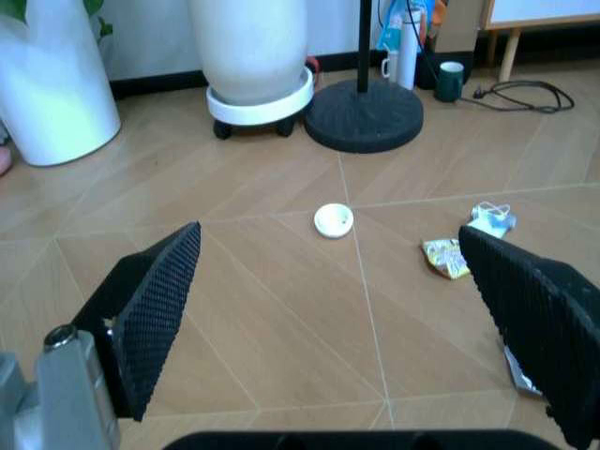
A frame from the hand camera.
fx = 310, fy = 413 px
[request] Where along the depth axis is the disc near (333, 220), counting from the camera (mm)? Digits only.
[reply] 732
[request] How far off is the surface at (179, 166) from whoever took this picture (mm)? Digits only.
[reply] 995
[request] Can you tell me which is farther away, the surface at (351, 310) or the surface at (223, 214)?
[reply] surface at (223, 214)
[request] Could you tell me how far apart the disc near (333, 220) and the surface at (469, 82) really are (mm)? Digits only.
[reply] 880
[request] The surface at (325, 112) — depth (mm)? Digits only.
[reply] 1048
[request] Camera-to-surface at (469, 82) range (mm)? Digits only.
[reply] 1208
